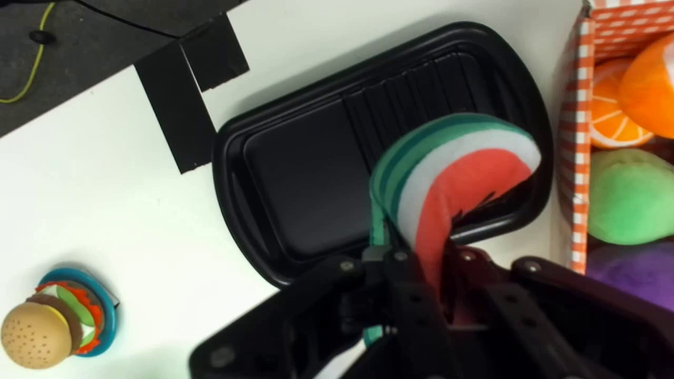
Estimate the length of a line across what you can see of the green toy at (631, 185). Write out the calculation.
True span ≈ 5.9 cm
Edges: (631, 149), (631, 244)
Span in pixels = 244 - 149 = 95 px
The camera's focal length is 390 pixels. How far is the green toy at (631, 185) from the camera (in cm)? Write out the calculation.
Depth = focal length * true span / span in pixels = 390 * 5.9 / 95 = 24.2 cm
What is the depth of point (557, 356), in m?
0.076
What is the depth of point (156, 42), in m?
1.198
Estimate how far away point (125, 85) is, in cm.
35.7
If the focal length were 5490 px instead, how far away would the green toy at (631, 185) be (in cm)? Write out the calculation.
Depth = focal length * true span / span in pixels = 5490 * 5.9 / 95 = 341.0 cm
